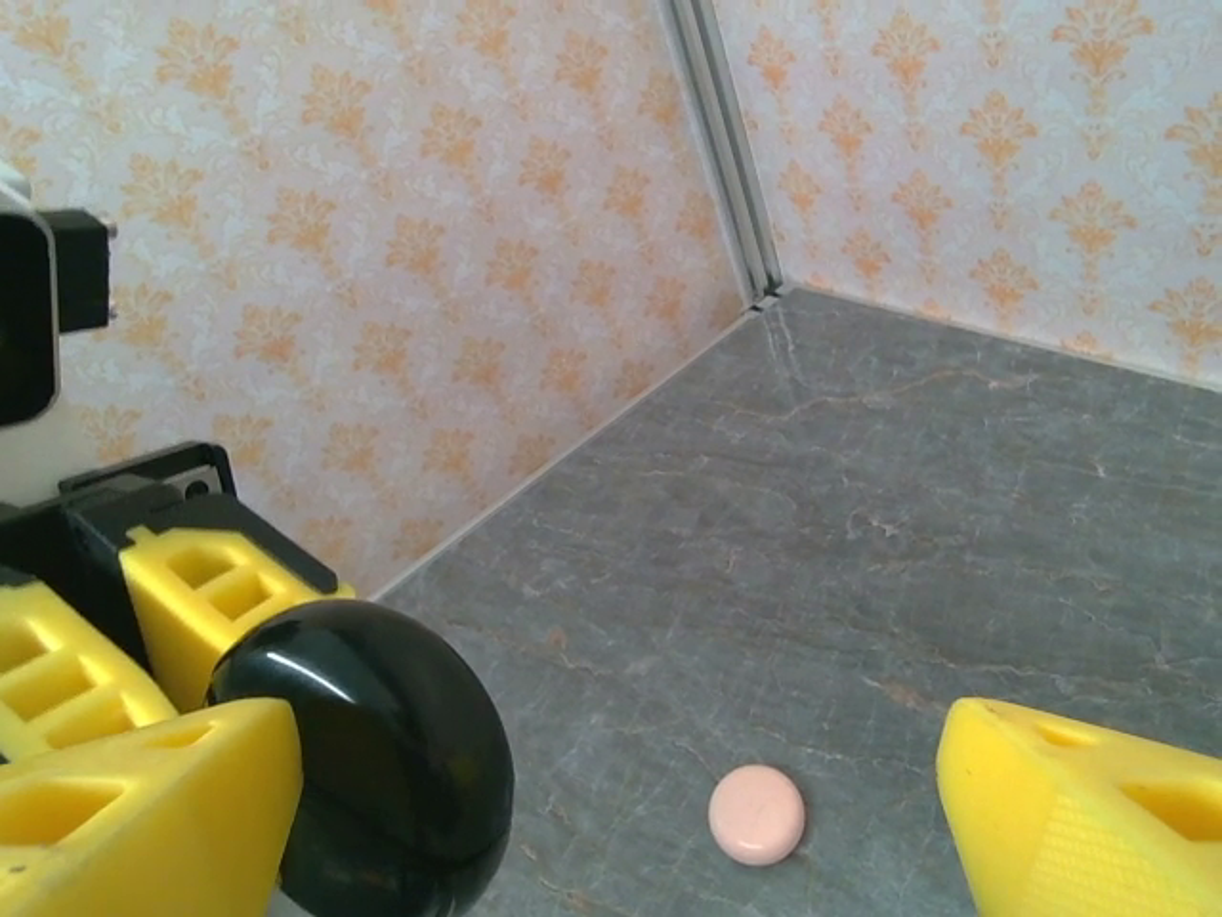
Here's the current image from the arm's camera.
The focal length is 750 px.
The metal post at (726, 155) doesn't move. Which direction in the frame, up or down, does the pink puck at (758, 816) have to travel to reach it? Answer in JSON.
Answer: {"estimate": "up"}
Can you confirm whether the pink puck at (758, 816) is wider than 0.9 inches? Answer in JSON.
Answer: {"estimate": true}
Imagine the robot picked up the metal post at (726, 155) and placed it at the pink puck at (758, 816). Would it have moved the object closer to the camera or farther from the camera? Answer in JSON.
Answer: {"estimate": "closer"}
